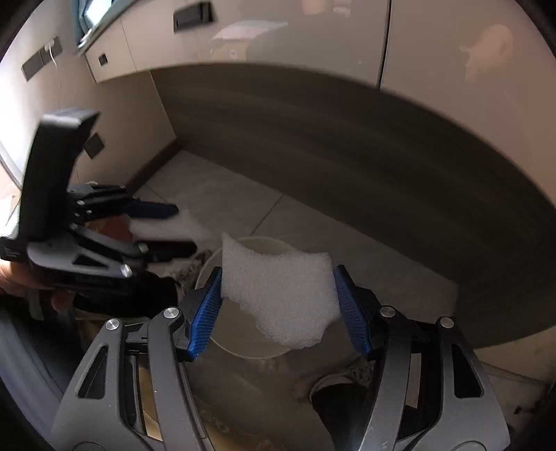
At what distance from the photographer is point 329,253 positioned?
0.693 m

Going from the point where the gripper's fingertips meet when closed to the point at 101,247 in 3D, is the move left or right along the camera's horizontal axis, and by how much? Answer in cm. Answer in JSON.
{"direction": "left", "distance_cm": 12.9}

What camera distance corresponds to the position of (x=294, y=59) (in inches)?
6.19

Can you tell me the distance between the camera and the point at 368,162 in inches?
18.92

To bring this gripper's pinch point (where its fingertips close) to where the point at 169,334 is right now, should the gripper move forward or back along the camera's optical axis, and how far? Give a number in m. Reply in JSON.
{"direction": "back", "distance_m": 0.067}

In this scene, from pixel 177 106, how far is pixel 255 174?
0.466m

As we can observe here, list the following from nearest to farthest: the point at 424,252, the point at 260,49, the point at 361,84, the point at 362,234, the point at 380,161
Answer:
1. the point at 260,49
2. the point at 361,84
3. the point at 380,161
4. the point at 424,252
5. the point at 362,234

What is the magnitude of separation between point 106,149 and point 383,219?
1109mm

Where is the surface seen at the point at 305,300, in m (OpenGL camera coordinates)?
(0.013, -0.041, -0.103)

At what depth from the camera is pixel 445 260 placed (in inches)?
20.99

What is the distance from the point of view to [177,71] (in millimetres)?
572

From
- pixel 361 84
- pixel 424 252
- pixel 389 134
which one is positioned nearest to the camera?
pixel 361 84

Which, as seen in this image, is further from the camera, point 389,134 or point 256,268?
point 389,134

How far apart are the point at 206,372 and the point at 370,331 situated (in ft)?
2.141

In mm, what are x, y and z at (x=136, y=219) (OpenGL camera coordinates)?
(-144, 0, -182)

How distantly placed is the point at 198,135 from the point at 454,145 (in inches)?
35.99

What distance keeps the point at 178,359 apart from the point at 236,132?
72.8 centimetres

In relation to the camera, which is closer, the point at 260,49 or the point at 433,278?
the point at 260,49

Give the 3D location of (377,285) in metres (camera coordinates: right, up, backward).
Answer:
(0.317, -0.211, -0.618)

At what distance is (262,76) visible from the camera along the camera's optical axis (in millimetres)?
445

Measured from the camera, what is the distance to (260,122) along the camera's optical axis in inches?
23.21

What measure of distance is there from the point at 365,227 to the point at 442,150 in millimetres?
402

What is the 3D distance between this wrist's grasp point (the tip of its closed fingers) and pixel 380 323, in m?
0.071

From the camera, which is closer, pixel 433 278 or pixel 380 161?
pixel 380 161

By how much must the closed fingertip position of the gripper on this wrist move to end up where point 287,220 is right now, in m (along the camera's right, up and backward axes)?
(0.029, 0.033, -0.641)

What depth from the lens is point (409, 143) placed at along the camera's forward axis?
0.368 m

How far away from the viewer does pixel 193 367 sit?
0.506m
